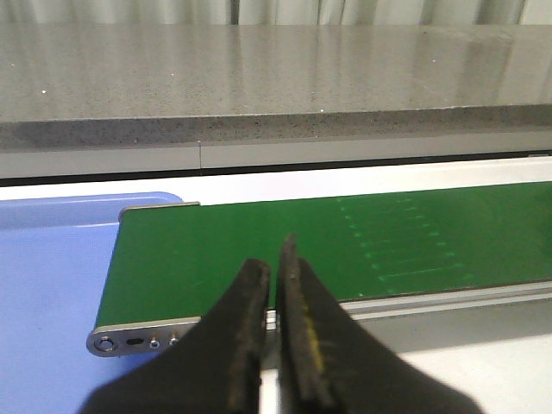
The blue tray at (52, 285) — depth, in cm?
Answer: 42.4 centimeters
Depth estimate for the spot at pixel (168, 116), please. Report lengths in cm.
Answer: 57.9 centimeters
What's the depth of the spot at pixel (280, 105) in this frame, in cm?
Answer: 63.6 centimeters
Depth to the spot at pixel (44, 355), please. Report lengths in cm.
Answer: 35.5 centimeters
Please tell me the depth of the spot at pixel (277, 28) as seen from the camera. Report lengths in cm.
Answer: 113.5 centimeters
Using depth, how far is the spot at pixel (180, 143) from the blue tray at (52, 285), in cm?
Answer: 25.1 centimeters
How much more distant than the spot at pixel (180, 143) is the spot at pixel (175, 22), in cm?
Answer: 52.0 centimeters
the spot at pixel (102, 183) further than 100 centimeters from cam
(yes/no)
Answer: No
